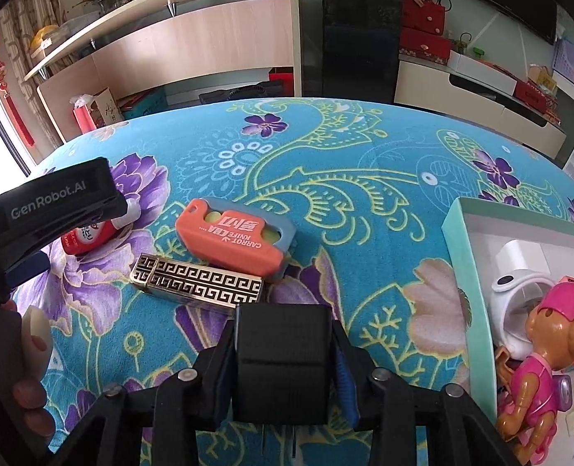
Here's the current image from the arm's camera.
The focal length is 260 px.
Which would the camera see as farther away: the spot at <259, 431> or the spot at <171, 94>?
Answer:
I think the spot at <171, 94>.
Please report the distance between the lens and the spot at <373, 92>.
Answer:
97.9 cm from the camera.
How far off is the spot at <481, 292> from whoever took this picture?
Answer:
Close to 9.5 cm.
am i right that the spot at <167, 381> is further from camera than the spot at <224, 335>
Answer:
No.
Could you tell me how far apart the spot at <171, 94> and the spot at <259, 431> really are?
Answer:
Around 178.9 cm, point to point.
Can you tell how far the spot at <127, 261> is from the camera?
Answer:
Estimated at 14.9 cm.
Let me check the distance from the spot at <224, 335> to the spot at <481, 292>.
Answer:
I get 12.4 cm.
how far between the spot at <373, 92> and the spot at <167, 381>
Answer:
Just about 122.5 cm.
